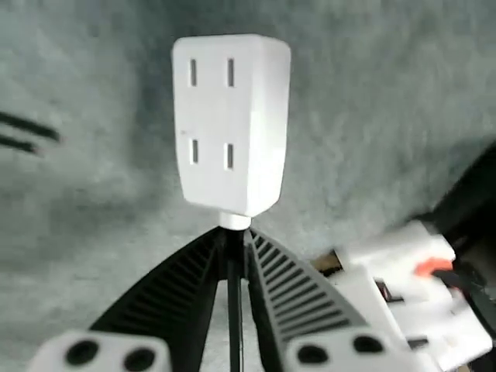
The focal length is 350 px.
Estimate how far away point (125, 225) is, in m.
0.162
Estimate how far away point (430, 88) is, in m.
0.148
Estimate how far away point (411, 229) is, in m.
0.218
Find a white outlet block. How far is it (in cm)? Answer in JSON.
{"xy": [229, 125], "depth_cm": 9.6}
